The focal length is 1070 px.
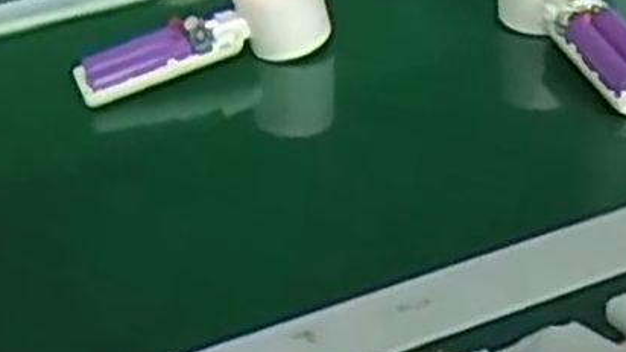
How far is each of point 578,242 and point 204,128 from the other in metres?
0.288

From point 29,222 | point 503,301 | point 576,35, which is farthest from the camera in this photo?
point 29,222

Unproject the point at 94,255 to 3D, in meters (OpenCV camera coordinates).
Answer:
(-0.142, 0.052, 0.705)

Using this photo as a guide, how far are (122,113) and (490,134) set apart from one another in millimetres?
242

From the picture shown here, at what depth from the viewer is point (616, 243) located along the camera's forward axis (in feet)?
1.637

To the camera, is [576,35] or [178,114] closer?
[576,35]

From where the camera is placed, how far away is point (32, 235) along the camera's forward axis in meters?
0.689

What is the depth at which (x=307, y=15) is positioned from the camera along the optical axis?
2.238 feet

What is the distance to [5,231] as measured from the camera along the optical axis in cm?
68.5

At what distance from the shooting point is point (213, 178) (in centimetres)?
71.5

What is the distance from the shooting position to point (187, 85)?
0.685 meters

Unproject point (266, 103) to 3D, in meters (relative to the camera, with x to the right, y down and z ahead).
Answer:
(-0.030, -0.047, 0.704)

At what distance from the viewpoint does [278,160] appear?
0.724 m

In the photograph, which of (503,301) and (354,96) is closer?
(503,301)

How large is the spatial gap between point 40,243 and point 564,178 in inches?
13.78

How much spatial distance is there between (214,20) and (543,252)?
0.287m

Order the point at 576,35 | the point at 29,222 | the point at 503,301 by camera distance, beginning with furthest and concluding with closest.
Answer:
the point at 29,222 > the point at 576,35 > the point at 503,301

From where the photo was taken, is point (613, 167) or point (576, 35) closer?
point (576, 35)

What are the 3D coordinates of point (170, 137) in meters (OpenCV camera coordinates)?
(-0.092, -0.025, 0.697)

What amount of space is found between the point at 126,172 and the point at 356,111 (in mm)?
155

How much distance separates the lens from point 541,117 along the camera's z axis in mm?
705

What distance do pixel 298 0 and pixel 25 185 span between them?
0.207 meters

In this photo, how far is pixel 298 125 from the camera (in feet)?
2.348
